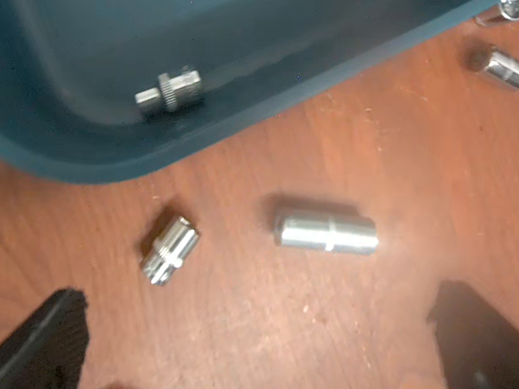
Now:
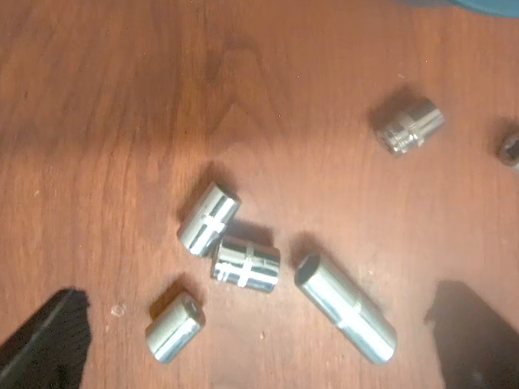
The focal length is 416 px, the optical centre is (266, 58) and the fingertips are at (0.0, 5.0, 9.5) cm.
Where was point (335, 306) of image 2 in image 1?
out of view
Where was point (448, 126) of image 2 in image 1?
[217, 225]
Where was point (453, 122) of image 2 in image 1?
[220, 221]
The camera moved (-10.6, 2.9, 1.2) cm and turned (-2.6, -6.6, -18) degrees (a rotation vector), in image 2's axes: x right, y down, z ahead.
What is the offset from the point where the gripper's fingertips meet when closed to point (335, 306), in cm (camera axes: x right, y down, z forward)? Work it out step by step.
Same point in image 1: out of view, so can't triangulate
Depth ≈ 17.3 cm
Right of the camera ≈ 2.8 cm
Down from the camera ≈ 9.7 cm
Offset = (right, down, depth) − fingertips = (2.8, 9.7, 17.3) − (0.0, 5.0, 9.5) = (2.8, 4.7, 7.8) cm
Between the fingers? no
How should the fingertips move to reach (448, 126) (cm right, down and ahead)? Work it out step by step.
Same point in image 1: (217, 225)
Lens distortion: small
Without the rotation = (217, 225) rotated by (2.6, 6.6, 18) degrees = (220, 187)
Shift in x = 220 − 448 = -228 px
Pixels from centre = 220 − 266 = -46 px
Depth = (focal length × move right − pixels from centre × move ahead) / shift = (416 × (-10.6) − (-46) × 1.2) / (-228) = (-4409.6 − (-55.2)) / (-228) = -4354.4 / (-228) = 19.1 cm
Right of the camera ≈ 8.3 cm
Down from the camera ≈ 2.9 cm
Offset = (right, down, depth) − fingertips = (8.3, 2.9, 19.1) − (0.0, 5.0, 9.5) = (8.3, -2.1, 9.6) cm
Between the fingers? no
